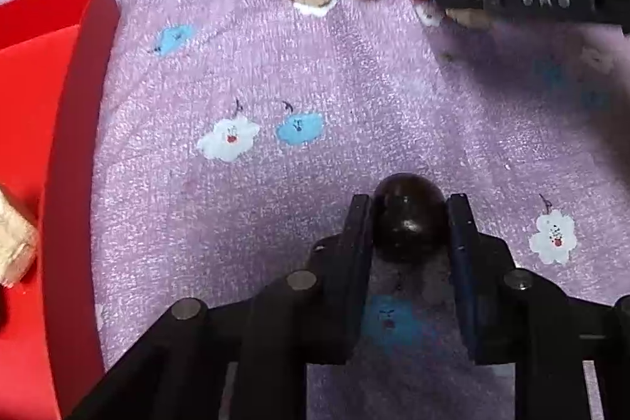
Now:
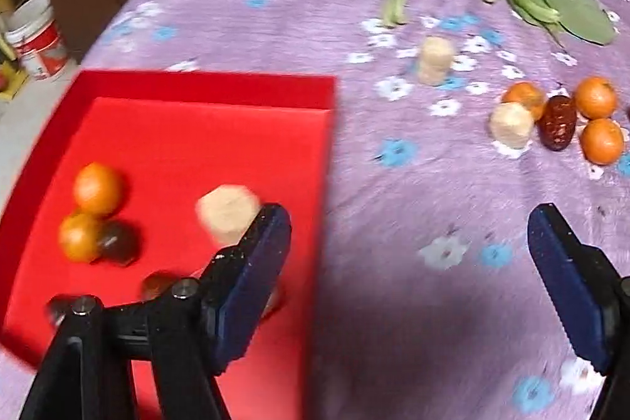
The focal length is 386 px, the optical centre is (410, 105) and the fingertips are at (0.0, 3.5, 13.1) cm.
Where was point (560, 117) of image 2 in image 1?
out of view
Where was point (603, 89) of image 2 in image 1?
out of view
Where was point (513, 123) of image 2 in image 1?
out of view
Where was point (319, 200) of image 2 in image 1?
[83, 108]
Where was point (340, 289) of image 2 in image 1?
[109, 210]
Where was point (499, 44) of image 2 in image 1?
out of view
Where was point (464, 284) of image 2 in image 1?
[260, 173]
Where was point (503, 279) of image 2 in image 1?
[314, 157]
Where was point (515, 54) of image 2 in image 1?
out of view
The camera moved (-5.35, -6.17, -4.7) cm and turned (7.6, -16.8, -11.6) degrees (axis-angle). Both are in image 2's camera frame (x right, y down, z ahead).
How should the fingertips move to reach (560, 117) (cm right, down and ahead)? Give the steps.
Same point in image 1: out of view, so can't triangulate
Depth by eye ≈ 26.5 cm
Right of the camera ≈ 10.9 cm
Down from the camera ≈ 0.9 cm
From the fingertips = (right, down, depth) - fingertips = (10.9, 0.9, 26.5) - (0.0, 3.5, 13.1) = (10.9, -2.6, 13.4) cm
Between the fingers? no
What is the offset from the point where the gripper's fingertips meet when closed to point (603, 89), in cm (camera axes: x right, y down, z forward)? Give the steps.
Same point in image 1: out of view, so can't triangulate
Depth by eye ≈ 28.0 cm
Right of the camera ≈ 15.4 cm
Down from the camera ≈ -1.3 cm
From the fingertips = (right, down, depth) - fingertips = (15.4, -1.3, 28.0) - (0.0, 3.5, 13.1) = (15.4, -4.8, 14.9) cm
Between the fingers? no
